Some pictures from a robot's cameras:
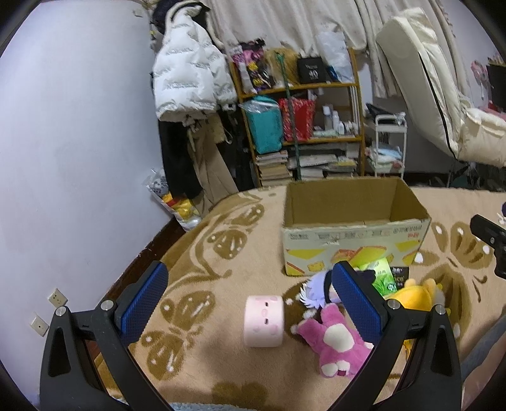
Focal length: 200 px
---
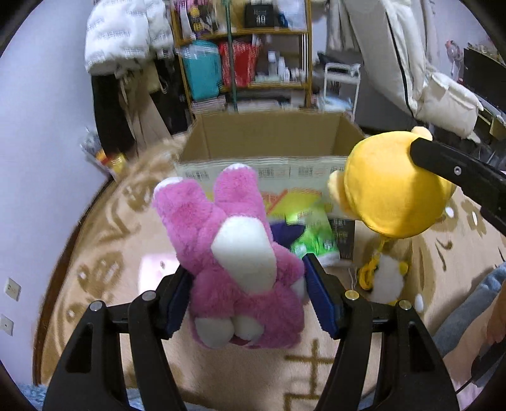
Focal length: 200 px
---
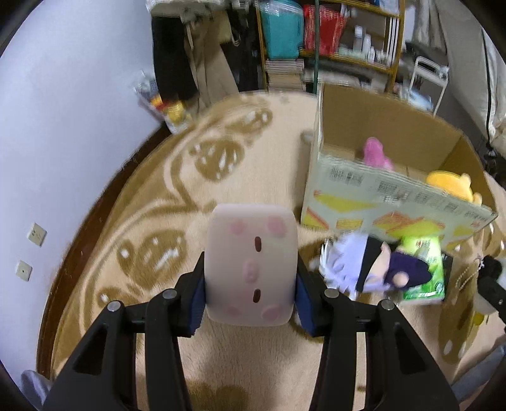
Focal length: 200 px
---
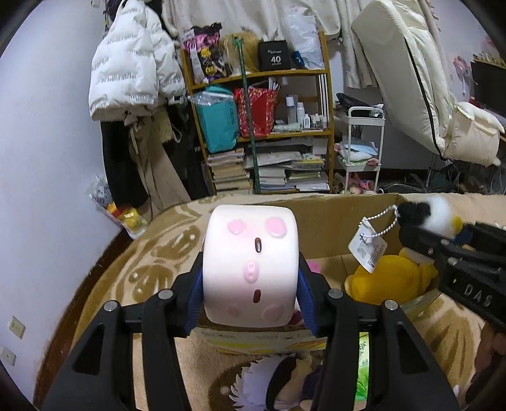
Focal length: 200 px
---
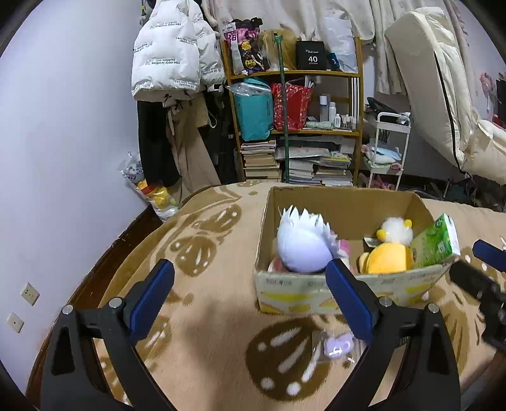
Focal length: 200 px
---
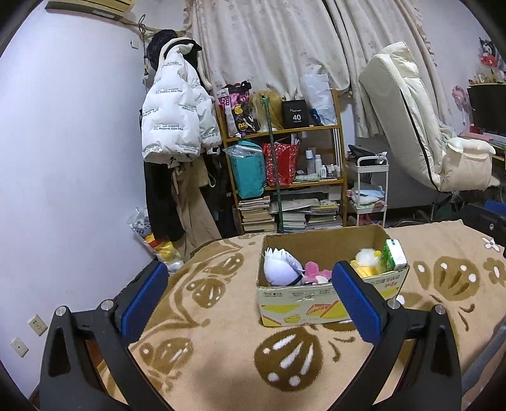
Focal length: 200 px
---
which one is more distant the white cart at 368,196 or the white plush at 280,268 white cart
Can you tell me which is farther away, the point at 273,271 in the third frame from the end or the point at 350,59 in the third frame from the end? point at 350,59 in the third frame from the end
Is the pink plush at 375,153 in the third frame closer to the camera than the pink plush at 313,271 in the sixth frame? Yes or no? yes
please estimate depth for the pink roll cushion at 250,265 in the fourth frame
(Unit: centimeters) 9.0
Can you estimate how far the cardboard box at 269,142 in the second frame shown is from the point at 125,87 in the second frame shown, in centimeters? 89.2
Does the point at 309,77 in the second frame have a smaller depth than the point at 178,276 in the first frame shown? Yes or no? no
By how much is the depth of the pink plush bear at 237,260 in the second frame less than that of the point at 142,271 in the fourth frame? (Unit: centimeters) 22.9
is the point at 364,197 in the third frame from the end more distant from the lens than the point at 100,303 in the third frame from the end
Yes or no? no
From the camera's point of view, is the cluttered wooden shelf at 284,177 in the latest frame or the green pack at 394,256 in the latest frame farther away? cluttered wooden shelf
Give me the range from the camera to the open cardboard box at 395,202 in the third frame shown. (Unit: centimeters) 13.1
